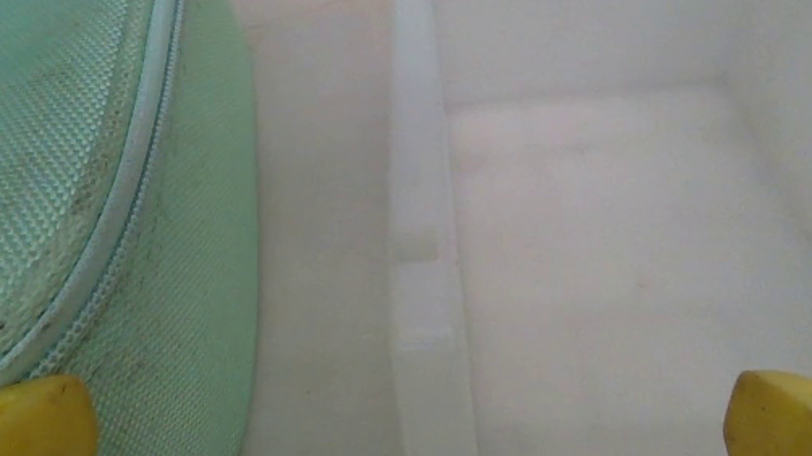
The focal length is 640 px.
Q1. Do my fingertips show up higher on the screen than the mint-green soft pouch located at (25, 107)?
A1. no

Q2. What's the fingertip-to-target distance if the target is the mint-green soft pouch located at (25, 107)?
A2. 8.9 centimeters

